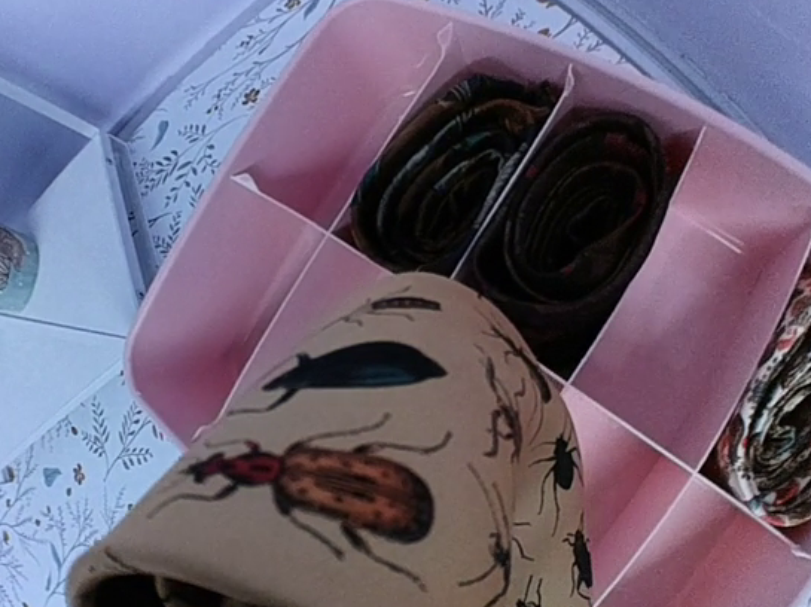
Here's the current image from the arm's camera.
Input: depth of the pink divided tray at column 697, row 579
1) 7 inches
2) 5 inches
Output: 1
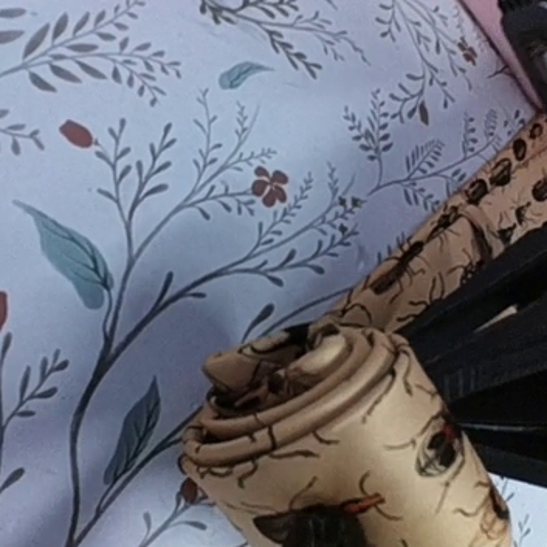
Input: depth of the small roll at column 327, row 416
1) 3 inches
2) 11 inches
3) 6 inches
4) 2 inches
Output: 1
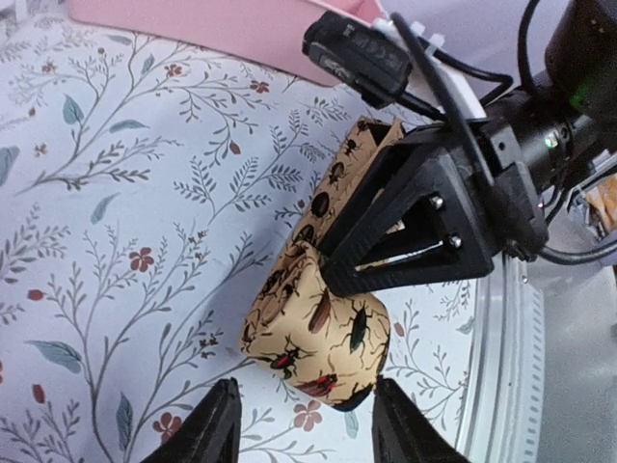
Input: depth of the pink divided tray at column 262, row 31
1) 10 inches
2) 14 inches
Output: 1
